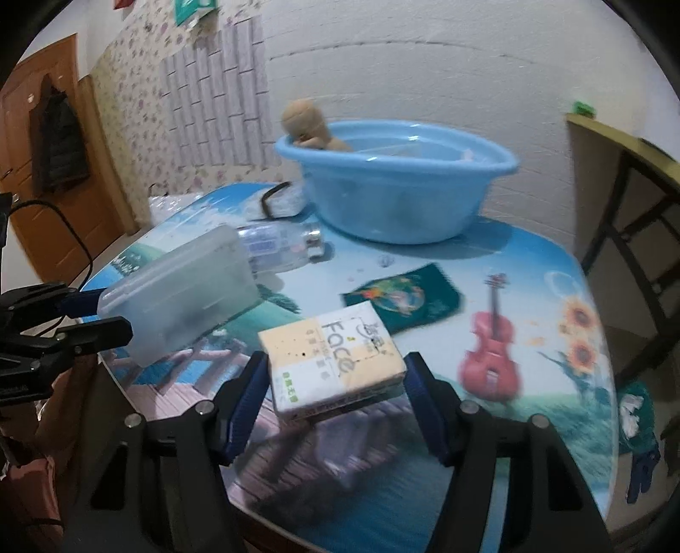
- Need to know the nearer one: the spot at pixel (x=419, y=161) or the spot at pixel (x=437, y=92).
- the spot at pixel (x=419, y=161)
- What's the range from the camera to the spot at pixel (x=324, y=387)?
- 10.5cm
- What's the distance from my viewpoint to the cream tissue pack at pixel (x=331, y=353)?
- 11.7cm
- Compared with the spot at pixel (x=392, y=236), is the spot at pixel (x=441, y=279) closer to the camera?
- yes
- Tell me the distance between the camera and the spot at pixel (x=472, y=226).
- 27.5cm
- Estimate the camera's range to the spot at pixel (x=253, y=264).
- 21.5cm
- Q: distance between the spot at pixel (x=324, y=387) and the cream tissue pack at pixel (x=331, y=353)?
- 1.7cm
